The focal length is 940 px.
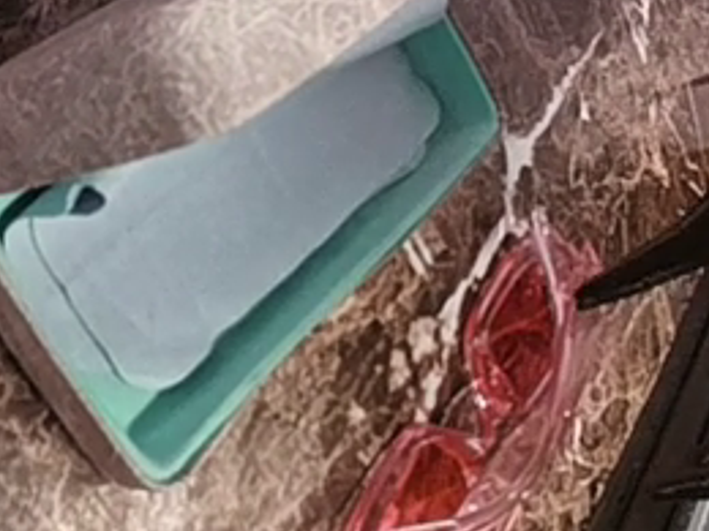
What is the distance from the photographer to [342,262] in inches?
8.68

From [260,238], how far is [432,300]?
66mm

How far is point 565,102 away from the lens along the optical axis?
13.26 inches

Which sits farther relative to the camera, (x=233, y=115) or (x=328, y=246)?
(x=328, y=246)

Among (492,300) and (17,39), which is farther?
(492,300)

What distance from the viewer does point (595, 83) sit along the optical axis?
1.176 ft

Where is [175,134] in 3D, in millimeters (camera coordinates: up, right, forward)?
(15, -21, 107)

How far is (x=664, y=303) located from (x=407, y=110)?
0.17 metres

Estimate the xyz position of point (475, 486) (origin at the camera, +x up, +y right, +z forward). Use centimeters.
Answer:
(-6.2, 3.4, 25.9)

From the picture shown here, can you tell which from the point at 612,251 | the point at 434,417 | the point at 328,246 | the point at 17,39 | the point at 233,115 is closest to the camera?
the point at 233,115

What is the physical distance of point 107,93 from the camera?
0.11 m

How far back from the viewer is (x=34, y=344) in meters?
0.15

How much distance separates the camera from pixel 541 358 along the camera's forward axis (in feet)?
0.96

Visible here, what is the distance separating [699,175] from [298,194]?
26.9 centimetres

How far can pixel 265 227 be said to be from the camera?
0.21 meters

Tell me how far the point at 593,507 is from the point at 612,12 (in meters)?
0.21

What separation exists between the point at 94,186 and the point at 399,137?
0.10 meters

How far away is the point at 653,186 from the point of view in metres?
0.38

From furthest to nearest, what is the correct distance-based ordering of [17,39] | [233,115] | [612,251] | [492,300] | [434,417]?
[612,251]
[492,300]
[434,417]
[17,39]
[233,115]

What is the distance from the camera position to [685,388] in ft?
1.22

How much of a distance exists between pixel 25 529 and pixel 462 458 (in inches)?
5.17

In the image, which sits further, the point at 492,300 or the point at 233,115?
the point at 492,300

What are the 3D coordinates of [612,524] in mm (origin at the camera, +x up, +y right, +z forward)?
(-92, 91, 314)
